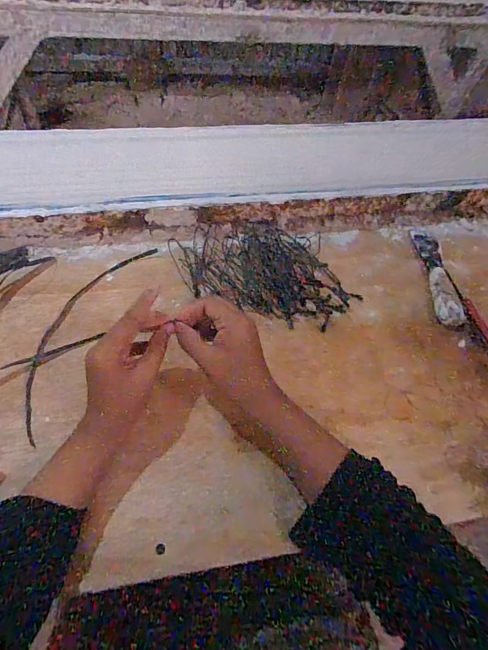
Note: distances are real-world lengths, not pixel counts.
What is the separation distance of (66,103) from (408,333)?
7.699 feet

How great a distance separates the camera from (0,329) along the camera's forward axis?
0.429 metres

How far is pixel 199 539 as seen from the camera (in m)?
0.386

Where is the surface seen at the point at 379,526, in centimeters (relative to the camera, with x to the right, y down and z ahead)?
(11.0, 16.1, 37.4)

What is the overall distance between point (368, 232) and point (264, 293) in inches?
8.70

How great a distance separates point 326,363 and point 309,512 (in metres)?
0.158

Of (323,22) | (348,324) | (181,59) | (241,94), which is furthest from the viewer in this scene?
(241,94)

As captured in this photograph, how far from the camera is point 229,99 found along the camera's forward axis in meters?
2.218

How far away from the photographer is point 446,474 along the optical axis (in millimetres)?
446

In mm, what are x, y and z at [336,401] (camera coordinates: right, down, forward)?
(100, 76, 460)

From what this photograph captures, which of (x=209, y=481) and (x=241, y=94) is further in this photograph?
(x=241, y=94)

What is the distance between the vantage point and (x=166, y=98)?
2121mm

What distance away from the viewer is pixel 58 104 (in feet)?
6.359

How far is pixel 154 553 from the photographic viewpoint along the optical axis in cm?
37.1

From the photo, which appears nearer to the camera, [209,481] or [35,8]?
[209,481]

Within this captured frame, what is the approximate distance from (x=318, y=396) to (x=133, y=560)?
0.237 m

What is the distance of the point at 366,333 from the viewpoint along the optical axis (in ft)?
1.660

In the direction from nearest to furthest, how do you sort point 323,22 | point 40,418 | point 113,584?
point 113,584 < point 40,418 < point 323,22

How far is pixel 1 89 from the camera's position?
1096 millimetres

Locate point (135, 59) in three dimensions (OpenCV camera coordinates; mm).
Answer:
(-646, -1600, 1946)

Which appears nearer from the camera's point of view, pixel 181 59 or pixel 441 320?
pixel 441 320

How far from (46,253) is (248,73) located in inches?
87.25

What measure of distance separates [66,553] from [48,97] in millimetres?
2388
